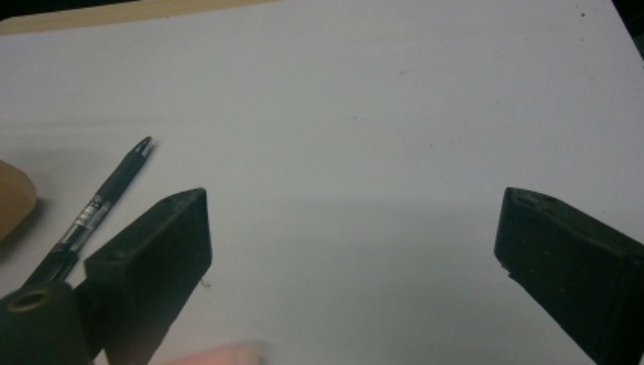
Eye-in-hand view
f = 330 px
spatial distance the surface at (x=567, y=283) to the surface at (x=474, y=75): 6.8 inches
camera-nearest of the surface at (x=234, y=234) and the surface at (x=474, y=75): The surface at (x=234, y=234)
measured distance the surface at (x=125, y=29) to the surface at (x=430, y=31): 13.2 inches
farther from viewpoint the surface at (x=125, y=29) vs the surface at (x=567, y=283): The surface at (x=125, y=29)
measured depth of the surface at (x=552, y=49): 8.4 inches
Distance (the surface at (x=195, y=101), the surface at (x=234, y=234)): 5.3 inches
